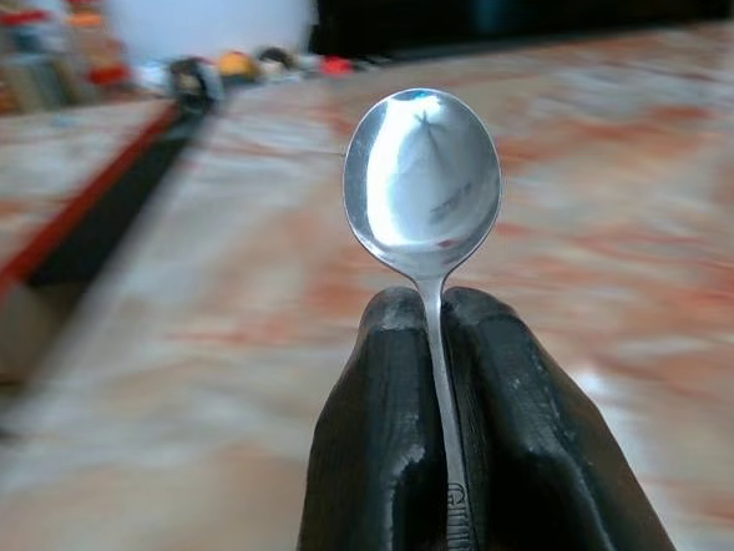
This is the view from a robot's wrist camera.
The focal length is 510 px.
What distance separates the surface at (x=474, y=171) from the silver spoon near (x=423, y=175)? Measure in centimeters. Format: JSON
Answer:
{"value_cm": 1.2}
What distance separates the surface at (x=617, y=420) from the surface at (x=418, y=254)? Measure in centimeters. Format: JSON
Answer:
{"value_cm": 12.9}
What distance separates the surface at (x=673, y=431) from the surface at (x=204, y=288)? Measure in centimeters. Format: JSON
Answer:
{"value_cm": 25.4}
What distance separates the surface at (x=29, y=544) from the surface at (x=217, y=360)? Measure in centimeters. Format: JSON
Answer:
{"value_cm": 9.9}
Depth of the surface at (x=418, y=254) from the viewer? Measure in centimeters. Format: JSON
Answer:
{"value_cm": 11.8}
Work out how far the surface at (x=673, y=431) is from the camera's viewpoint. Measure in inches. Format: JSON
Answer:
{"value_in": 7.2}
